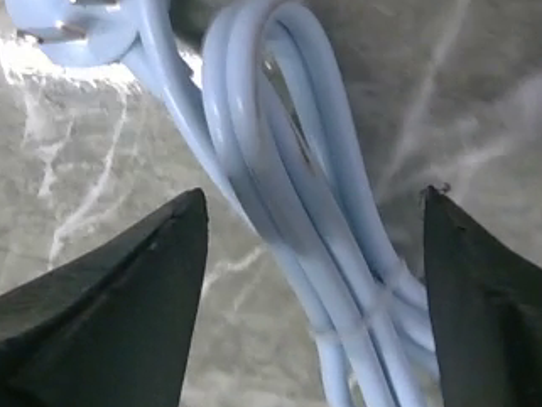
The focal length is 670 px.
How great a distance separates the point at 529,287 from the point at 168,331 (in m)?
0.063

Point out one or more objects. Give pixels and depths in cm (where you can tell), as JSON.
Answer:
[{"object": "free three-pin plug", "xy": [59, 4], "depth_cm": 15.4}, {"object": "bundled blue cord", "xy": [281, 129]}]

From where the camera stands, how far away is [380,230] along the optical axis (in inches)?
6.86

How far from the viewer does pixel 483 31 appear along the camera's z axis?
0.514 feet

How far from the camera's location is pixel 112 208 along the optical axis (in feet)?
0.691

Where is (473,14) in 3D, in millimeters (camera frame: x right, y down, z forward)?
(50, -46, 155)

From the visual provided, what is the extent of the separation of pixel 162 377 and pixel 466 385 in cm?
5.3

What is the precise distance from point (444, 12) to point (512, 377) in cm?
11.2

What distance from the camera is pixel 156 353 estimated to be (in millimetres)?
115

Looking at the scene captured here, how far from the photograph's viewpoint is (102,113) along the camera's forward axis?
194mm

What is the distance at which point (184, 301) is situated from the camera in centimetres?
13.2

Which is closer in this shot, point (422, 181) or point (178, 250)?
point (178, 250)

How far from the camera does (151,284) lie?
11.0 centimetres

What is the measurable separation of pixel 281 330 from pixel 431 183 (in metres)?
0.073

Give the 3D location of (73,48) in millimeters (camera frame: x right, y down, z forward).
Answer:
(-47, -37, 159)

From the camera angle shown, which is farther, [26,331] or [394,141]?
[394,141]

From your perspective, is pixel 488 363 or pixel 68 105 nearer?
pixel 488 363

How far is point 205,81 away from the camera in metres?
0.138
